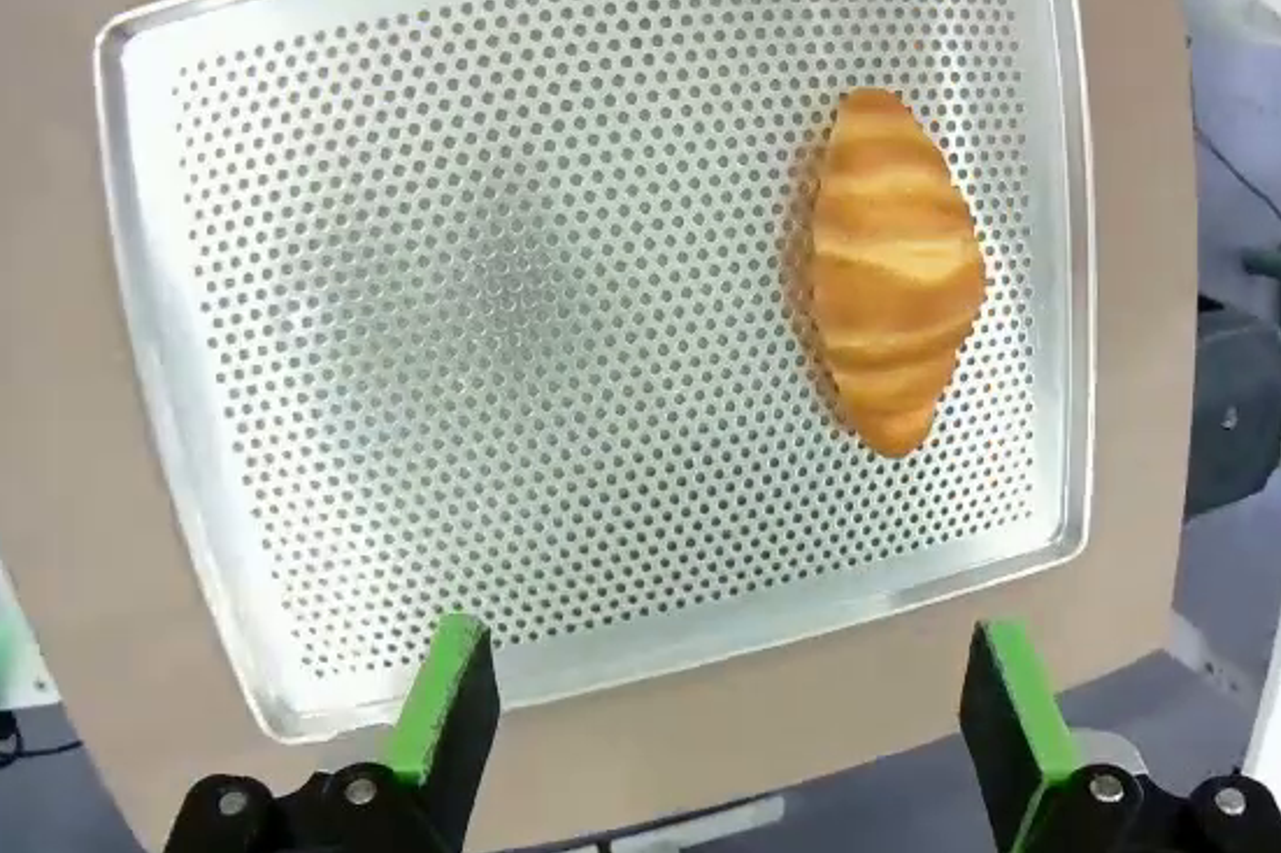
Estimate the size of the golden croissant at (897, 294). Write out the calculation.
True size ≈ 14.0 cm
Edges: (897, 96), (897, 454)
Size in the image = 454 − 96 = 358 px
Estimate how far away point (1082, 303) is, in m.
0.369
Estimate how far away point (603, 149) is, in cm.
30.4
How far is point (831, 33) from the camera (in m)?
0.314
